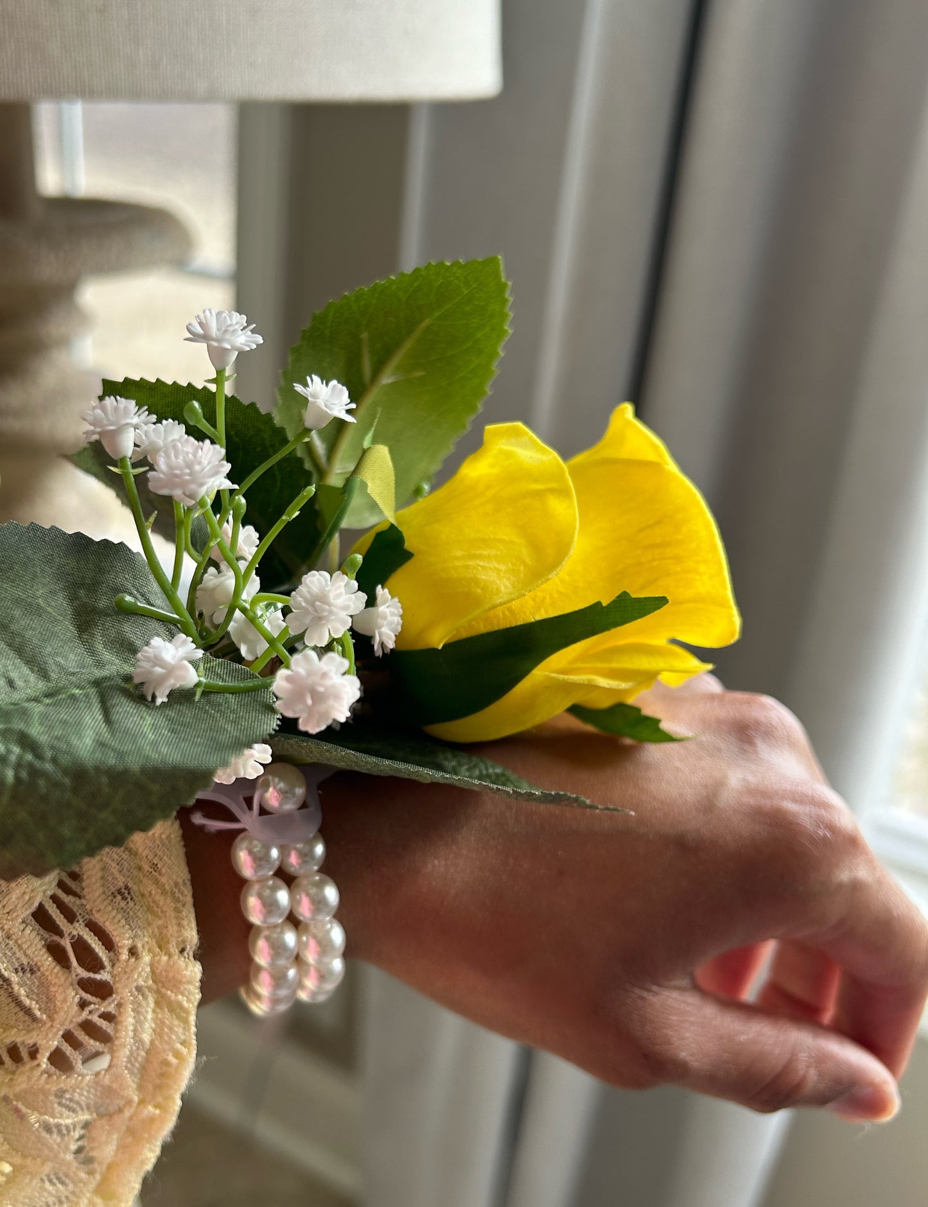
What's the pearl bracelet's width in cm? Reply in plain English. The true width of the pearl bracelet is 2.0 centimeters.
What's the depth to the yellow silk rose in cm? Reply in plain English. The yellow silk rose has a depth from the camera of 33.8 centimeters.
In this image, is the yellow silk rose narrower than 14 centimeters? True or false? true
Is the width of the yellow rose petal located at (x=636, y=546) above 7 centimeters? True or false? false
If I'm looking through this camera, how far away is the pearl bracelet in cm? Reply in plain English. The pearl bracelet is at a depth of 33.7 centimeters.
